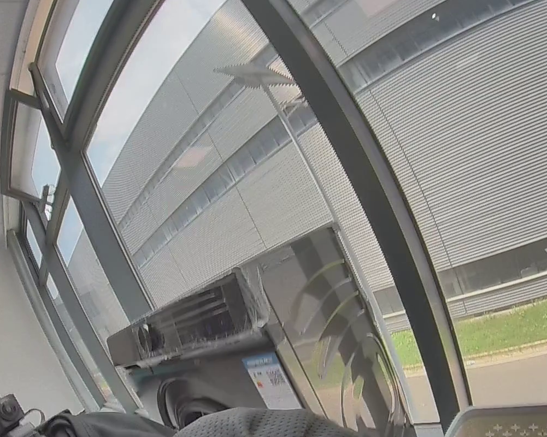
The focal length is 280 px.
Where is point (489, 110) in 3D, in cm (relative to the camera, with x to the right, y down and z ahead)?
(49.1, -27.9, 57.2)

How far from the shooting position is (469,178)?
616 mm

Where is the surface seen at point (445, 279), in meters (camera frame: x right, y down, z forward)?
(0.446, 0.138, 0.663)

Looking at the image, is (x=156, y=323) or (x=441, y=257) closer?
(x=156, y=323)

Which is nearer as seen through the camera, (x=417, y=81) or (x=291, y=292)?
(x=291, y=292)

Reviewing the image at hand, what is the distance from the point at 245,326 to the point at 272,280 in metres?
0.077

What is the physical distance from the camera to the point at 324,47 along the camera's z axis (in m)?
0.757

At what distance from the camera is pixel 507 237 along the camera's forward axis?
57.4 cm

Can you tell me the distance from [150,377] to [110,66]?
4.996ft

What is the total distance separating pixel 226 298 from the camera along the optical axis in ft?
1.222

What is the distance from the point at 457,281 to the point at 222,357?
2.009 feet

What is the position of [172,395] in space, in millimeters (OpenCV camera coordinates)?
(-223, 373, 513)

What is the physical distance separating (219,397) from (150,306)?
115.0 centimetres

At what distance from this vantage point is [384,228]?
0.584m

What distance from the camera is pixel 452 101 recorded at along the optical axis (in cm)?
61.8

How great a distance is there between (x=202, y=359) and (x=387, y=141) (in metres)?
0.658

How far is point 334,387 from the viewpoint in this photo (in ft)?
1.294

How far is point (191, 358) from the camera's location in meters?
0.435

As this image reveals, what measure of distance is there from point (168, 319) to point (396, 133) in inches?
26.42

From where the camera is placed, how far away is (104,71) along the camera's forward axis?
4.501 feet

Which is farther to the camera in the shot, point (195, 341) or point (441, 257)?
point (441, 257)
